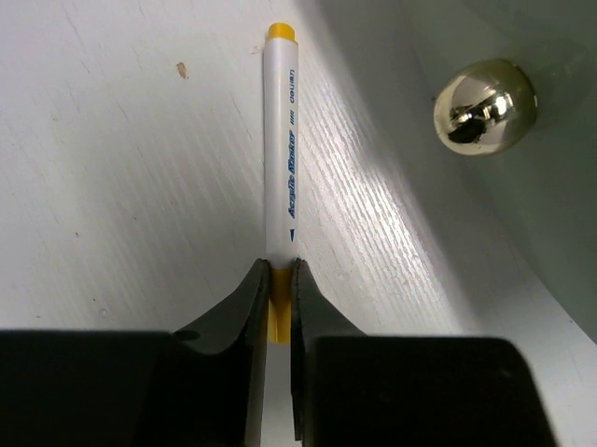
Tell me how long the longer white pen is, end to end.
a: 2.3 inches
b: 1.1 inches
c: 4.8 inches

c

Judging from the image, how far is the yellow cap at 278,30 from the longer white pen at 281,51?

0.4 inches

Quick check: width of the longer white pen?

0.5 inches

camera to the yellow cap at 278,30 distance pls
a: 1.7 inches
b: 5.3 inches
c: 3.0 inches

b

